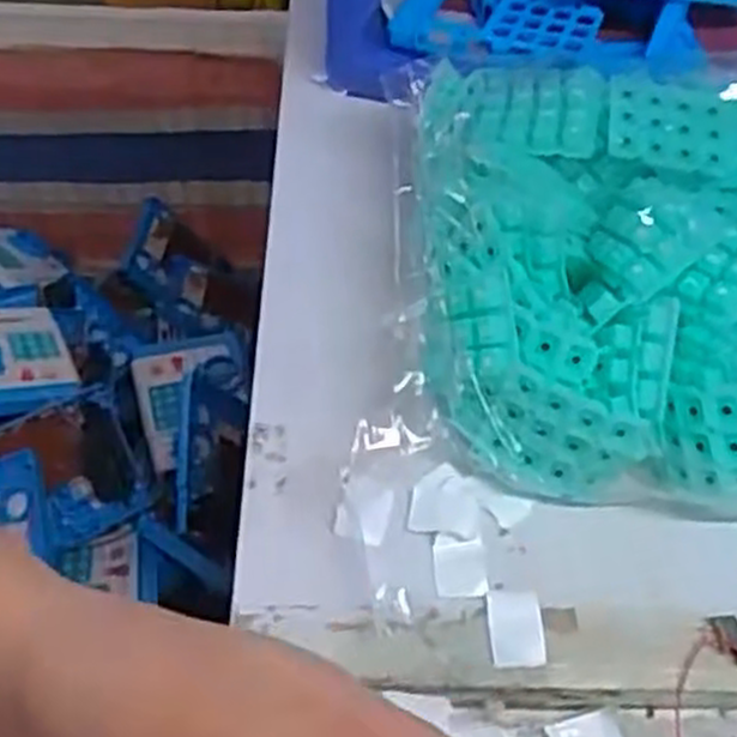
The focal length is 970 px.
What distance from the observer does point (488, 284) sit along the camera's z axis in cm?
40.3

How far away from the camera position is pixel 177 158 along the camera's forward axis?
1227 mm

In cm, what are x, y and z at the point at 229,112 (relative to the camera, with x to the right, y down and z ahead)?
(-17.1, -31.6, 115.9)

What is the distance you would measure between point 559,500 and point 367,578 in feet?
0.287

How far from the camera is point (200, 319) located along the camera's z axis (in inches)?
47.55

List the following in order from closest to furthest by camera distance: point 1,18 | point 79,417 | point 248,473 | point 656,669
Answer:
point 656,669, point 248,473, point 79,417, point 1,18

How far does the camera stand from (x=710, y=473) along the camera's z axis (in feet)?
1.292

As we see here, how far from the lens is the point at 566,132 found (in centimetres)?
45.2

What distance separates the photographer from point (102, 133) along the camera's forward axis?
119.7cm

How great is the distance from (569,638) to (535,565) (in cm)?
3.1

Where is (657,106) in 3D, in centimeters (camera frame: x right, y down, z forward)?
(14.0, -12.7, 45.4)

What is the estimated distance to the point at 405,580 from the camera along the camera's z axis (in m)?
0.392

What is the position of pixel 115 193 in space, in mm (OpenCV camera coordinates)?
(-338, -235, 1275)

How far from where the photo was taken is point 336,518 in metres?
0.407

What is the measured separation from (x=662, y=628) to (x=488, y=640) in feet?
0.227

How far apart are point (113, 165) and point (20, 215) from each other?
162mm

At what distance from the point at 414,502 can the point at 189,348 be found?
0.749 m

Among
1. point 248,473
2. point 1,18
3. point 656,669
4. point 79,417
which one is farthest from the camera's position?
point 1,18

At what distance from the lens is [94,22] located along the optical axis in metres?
1.066

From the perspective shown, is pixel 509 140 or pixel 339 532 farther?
pixel 509 140

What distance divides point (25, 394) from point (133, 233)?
1.469ft

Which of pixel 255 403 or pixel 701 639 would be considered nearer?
pixel 701 639
